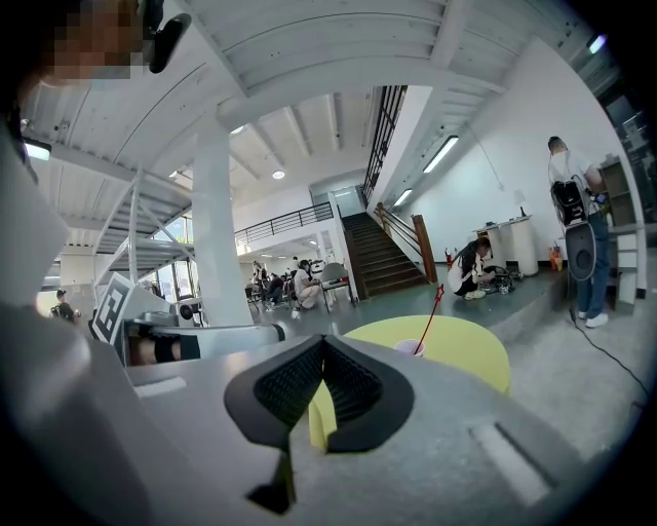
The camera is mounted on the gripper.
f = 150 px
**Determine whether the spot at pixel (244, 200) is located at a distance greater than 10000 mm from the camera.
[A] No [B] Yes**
A

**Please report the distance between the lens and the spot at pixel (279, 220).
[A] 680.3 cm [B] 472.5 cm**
A

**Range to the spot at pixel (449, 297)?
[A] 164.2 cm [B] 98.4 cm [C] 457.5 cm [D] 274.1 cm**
A

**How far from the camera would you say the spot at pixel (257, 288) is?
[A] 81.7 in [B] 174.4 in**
B

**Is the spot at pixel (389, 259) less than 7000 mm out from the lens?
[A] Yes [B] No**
A

